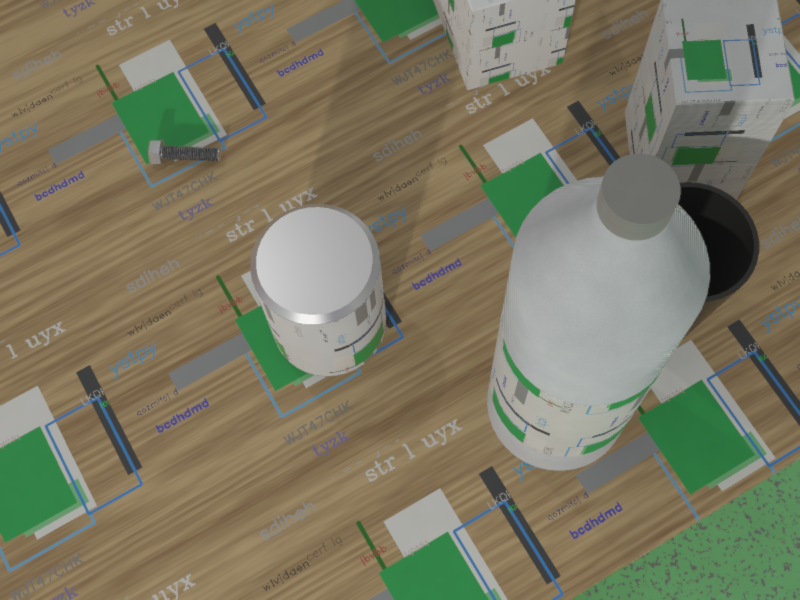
**Question:** distance from camera to the bottle located at column 593, row 311? Reply in plain English.
**Answer:** Roughly 486 mm from the viewpoint.

**Question:** does the box located at column 711, row 89 sit further than 300 mm away from the lens
(Y/N)
**Answer:** Y

**Question:** Check which of the can located at column 320, row 288 and the spot at column 475, row 254 is farther from the camera. Reply in plain English.
**Answer:** Probably the spot at column 475, row 254.

**Question:** Please estimate how far the spot at column 634, row 479 lies from the bolt located at column 181, row 153. Reply in plain English.
**Answer:** I get 370 mm.

